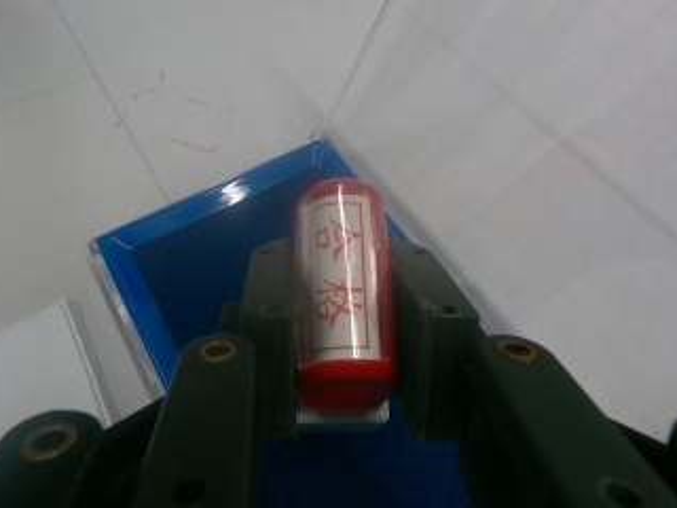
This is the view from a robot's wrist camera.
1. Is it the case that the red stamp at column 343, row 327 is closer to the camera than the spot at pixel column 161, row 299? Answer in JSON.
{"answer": true}
